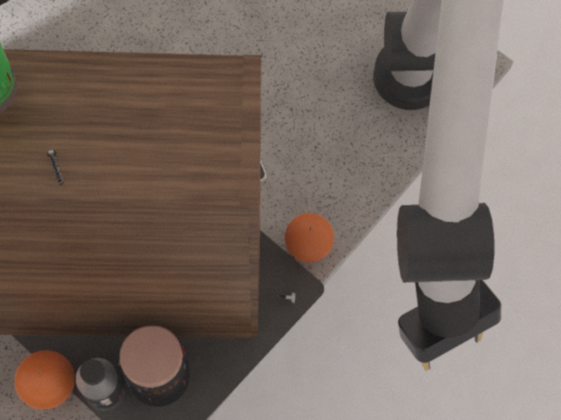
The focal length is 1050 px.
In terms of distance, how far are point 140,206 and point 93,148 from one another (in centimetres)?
7.7

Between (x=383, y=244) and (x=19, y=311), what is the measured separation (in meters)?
1.023

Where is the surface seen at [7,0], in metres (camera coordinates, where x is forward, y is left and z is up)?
(1.542, 0.398, 0.306)

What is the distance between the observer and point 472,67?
1.078 metres

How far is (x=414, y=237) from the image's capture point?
1092 mm

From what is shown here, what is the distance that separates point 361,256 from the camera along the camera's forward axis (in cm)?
218.7

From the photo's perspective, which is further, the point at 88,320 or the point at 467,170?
the point at 88,320

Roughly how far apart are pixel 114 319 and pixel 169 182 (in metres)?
0.412

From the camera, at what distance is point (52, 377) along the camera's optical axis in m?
1.355

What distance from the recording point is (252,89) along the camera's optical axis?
1.045 meters

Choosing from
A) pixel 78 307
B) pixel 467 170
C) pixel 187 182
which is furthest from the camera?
pixel 78 307

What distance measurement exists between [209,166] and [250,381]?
44.80 inches

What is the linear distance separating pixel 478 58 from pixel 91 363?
1.983 ft

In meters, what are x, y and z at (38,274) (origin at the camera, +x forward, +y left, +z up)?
(1.194, 0.273, -0.073)

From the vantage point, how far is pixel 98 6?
5.380 ft

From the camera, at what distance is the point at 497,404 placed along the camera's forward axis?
2.077 metres

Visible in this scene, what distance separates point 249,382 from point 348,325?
0.233 meters

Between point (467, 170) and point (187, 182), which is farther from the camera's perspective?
point (467, 170)

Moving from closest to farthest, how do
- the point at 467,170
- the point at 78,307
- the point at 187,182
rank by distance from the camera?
the point at 187,182 < the point at 467,170 < the point at 78,307

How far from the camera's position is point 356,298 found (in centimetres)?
215.2

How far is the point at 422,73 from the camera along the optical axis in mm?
1527

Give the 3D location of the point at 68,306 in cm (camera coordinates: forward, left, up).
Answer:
(131.1, 26.4, -12.0)
